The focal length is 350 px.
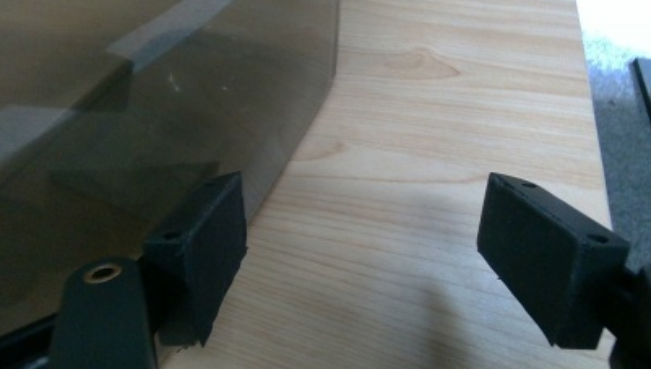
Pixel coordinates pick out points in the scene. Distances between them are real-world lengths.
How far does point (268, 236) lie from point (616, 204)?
3.147ft

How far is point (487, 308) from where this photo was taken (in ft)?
0.381

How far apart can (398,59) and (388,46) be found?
1.3cm

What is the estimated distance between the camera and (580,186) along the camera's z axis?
13.9cm

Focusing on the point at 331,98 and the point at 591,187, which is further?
the point at 331,98

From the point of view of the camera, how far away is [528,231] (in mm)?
80

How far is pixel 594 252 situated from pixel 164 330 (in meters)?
0.082

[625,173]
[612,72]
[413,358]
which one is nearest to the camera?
[413,358]

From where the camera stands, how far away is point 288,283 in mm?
126

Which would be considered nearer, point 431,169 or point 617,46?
point 431,169

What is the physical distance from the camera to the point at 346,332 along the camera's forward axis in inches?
4.53

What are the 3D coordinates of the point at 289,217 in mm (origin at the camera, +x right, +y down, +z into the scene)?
(-14, 13, 141)

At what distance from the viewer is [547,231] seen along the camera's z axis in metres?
0.073

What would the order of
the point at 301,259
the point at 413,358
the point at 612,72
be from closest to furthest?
the point at 413,358, the point at 301,259, the point at 612,72

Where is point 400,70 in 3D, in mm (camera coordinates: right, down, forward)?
(39, -60, 184)

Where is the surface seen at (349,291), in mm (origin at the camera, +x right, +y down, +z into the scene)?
(8, 37, 122)

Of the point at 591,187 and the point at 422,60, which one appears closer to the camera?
the point at 591,187

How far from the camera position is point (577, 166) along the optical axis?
144mm

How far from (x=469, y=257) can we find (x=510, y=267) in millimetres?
41

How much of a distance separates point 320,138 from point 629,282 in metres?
0.120

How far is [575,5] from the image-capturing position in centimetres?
20.6

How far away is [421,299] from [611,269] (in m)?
0.063

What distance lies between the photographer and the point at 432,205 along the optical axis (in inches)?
5.46
